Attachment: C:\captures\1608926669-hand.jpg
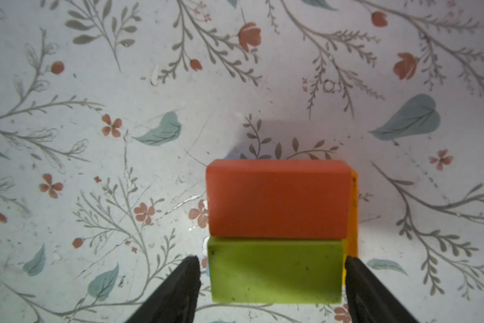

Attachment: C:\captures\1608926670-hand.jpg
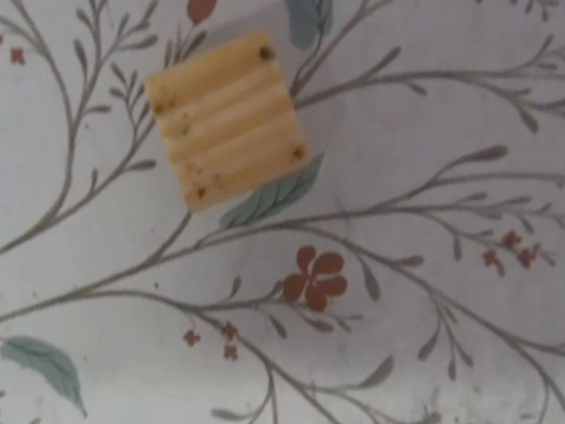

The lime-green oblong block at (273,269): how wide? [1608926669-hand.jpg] 1.2 inches.
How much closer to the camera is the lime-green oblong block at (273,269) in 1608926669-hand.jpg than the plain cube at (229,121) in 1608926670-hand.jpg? 1.2 inches.
